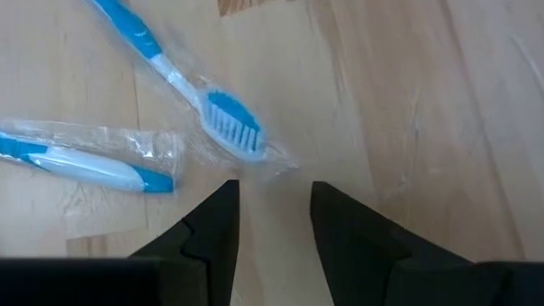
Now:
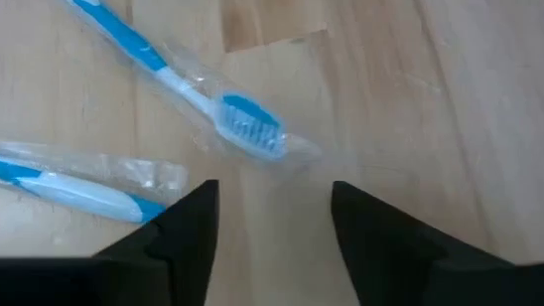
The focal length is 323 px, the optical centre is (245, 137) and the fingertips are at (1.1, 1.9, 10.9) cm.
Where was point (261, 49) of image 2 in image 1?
[256, 9]
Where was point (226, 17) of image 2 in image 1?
out of view
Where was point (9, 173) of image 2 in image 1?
[20, 150]
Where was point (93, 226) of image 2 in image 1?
[101, 197]
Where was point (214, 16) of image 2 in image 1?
out of view
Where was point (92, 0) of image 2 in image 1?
out of view
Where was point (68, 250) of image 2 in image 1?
[81, 223]
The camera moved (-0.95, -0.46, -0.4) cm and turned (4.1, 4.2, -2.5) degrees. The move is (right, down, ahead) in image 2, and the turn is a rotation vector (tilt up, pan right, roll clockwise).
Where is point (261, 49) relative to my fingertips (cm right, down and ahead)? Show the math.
In image 1: (256, 9)
Lens distortion: small
With the camera's turn undone = (256, 9) rotated by (-4.1, -4.2, 2.5) degrees = (237, 35)
Disparity in x = 237 - 261 = -24 px
Pixels from centre = 237 - 245 = -8 px
Depth = (focal length * move right - pixels from centre * move ahead) / disparity = (323 * (-0.95) - (-8) * (-0.4)) / (-24) = (-306.85 - 3.2) / (-24) = -310.05 / (-24) = 12.9 cm
Right of the camera = (x - centre x) * depth / focal length = (261 - 245) * 12.9 / 323 = 0.6 cm
Down from the camera = (y - centre y) * depth / focal length = (49 - 137) * 12.9 / 323 = -3.5 cm
From the fingertips = (right, down, depth) - fingertips = (0.6, -3.5, 12.9) - (1.1, 1.9, 10.9) = (-0.5, -5.4, 2.0) cm
If I closed now, would that point be between the fingertips? no
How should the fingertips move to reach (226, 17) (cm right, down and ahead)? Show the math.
In image 1: out of view, so can't triangulate
Depth ≈ 14.1 cm
Right of the camera = (x - centre x) * depth / focal length = (226 - 245) * 14.1 / 323 = -0.8 cm
Down from the camera = (y - centre y) * depth / focal length = (17 - 137) * 14.1 / 323 = -5.2 cm
From the fingertips = (right, down, depth) - fingertips = (-0.8, -5.2, 14.1) - (1.1, 1.9, 10.9) = (-1.9, -7.1, 3.2) cm
If I closed now, would that point be between the fingertips? no
